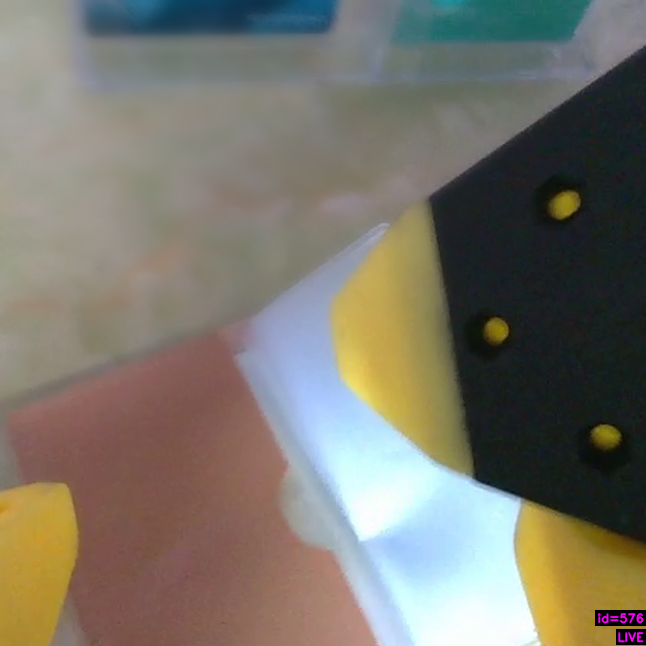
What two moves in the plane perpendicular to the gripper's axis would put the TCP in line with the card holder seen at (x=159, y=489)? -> The offset is 3.5 centimeters to the left and 4.6 centimeters down.
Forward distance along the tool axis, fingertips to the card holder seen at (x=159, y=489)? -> About 3.8 centimeters, forward only.
